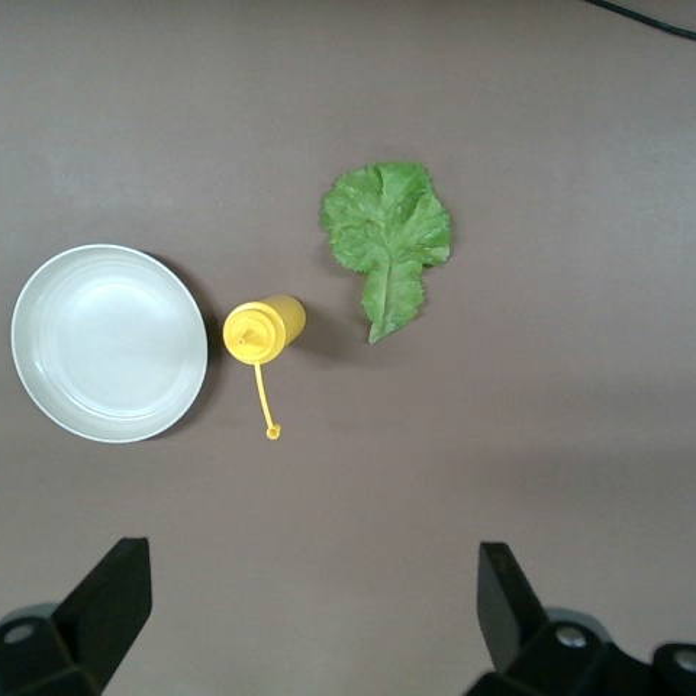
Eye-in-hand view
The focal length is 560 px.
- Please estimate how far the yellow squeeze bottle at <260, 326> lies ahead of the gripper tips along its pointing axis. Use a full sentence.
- For the fingertips to be even with the yellow squeeze bottle at <260, 326>, the arm must advance 0.252 meters.
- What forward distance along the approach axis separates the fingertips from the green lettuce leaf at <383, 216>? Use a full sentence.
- To be level with the green lettuce leaf at <383, 216>, the gripper must still advance 0.380 meters.
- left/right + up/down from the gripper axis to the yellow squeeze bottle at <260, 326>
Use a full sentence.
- To center the yellow squeeze bottle at <260, 326> on the tool axis, the gripper moves 0.057 meters to the left and 0.048 meters up.
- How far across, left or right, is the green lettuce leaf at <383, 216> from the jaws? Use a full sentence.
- Taken left-right from the claw, the green lettuce leaf at <383, 216> is located 0.039 meters to the right.
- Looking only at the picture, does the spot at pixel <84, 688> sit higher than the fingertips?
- No.
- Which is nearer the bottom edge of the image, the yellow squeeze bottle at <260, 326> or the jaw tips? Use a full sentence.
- The jaw tips are nearer the bottom of the image than the yellow squeeze bottle at <260, 326>.
